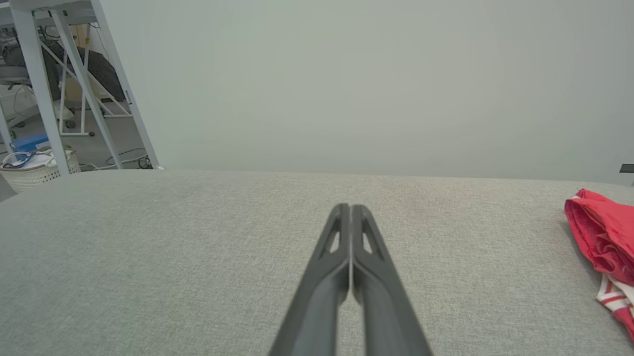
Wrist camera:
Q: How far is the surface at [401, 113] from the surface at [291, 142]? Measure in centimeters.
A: 27.0 cm
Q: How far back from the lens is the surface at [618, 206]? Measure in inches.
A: 10.9 in
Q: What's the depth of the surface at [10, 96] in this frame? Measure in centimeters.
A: 240.5 cm
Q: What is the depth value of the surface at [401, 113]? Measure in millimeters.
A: 650 mm
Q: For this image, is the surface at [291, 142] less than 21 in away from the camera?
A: no
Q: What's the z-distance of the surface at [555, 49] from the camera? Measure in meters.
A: 0.517 m
